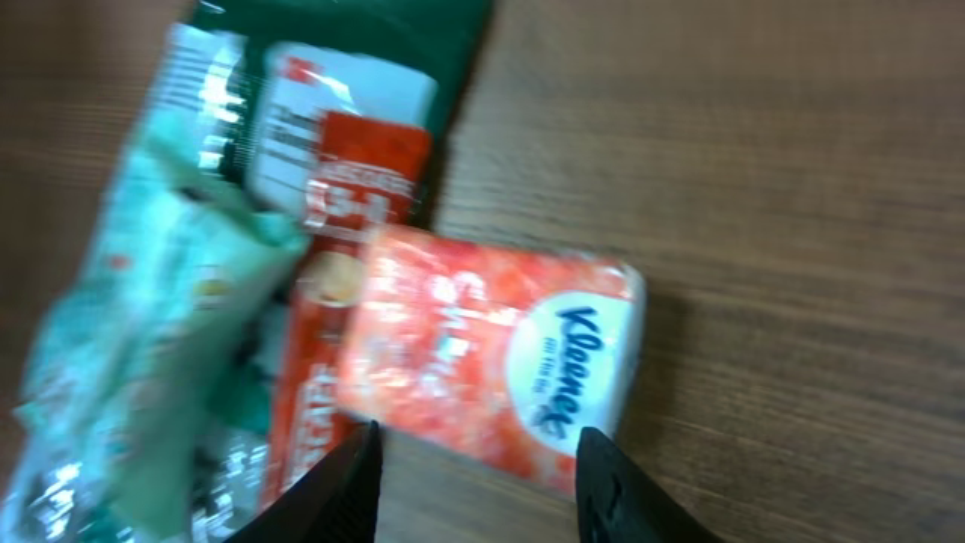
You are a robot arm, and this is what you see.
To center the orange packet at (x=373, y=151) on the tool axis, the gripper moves thirty-three millimetres to the left and forty-two millimetres up.
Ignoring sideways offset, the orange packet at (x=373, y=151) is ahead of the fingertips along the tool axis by eighty millimetres.
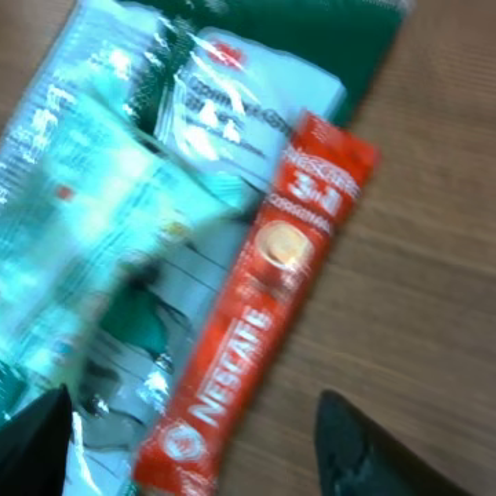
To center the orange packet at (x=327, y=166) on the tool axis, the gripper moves fifty millimetres to the right and twenty-nine millimetres up.
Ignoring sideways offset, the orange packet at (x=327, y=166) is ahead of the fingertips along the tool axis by ninety-five millimetres.
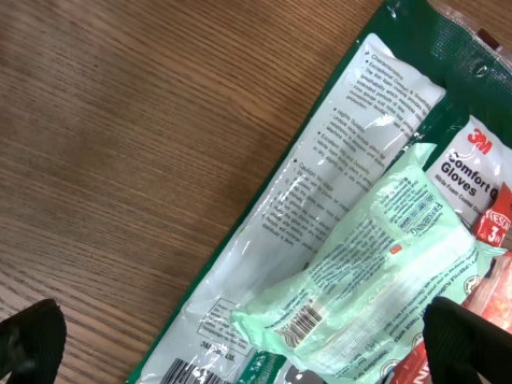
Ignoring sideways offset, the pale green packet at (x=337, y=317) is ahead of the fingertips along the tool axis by fifty-one millimetres.
